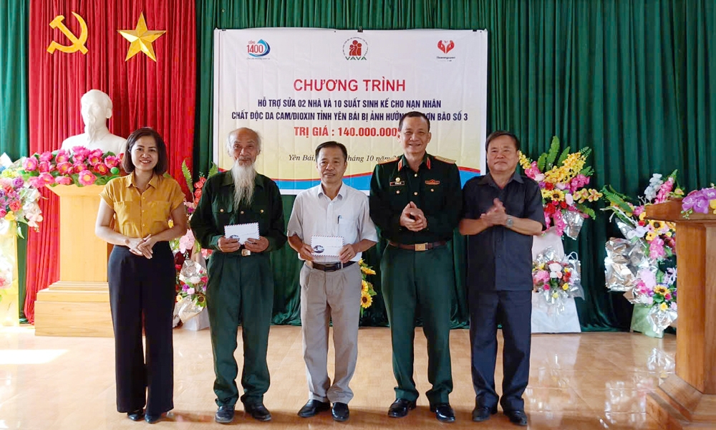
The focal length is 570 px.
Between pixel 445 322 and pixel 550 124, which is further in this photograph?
pixel 550 124

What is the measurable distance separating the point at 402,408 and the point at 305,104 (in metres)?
3.27

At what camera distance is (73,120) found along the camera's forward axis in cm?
543

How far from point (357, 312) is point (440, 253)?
517 millimetres

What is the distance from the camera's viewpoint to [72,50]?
17.7 ft

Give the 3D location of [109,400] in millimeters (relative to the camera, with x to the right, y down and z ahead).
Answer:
(-1366, 1020, 3154)

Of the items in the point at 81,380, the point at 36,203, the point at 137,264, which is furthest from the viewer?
the point at 36,203

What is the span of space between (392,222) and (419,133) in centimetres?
47

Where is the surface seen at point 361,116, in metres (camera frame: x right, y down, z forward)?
(0.03, -0.92, 5.36)

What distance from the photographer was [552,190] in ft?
16.8

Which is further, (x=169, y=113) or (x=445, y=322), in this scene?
(x=169, y=113)

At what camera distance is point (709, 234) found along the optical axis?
270cm

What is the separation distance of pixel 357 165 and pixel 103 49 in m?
2.65

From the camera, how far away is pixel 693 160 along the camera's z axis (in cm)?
536

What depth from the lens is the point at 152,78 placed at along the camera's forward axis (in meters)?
5.45

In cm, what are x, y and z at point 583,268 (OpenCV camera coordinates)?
(214, 50, 543)

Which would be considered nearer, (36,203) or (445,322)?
(445,322)

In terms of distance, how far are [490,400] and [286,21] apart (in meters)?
3.96

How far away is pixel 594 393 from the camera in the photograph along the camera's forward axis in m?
3.39

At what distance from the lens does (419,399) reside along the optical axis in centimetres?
322

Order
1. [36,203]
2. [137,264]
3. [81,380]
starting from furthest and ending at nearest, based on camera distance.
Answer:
[36,203] → [81,380] → [137,264]

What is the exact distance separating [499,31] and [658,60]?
1488 millimetres

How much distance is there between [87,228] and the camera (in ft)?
15.9
